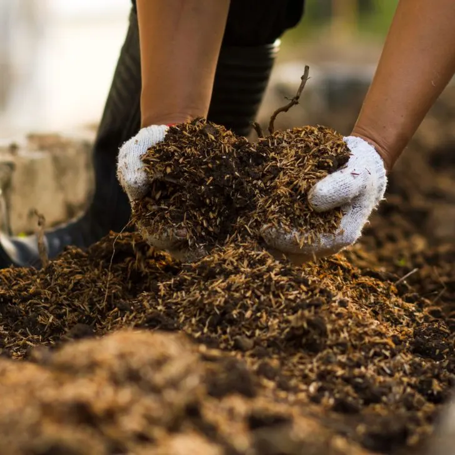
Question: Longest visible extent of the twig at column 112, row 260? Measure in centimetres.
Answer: 9

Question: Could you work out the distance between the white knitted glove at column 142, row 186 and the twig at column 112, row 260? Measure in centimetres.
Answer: 13

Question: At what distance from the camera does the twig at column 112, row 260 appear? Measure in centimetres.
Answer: 109

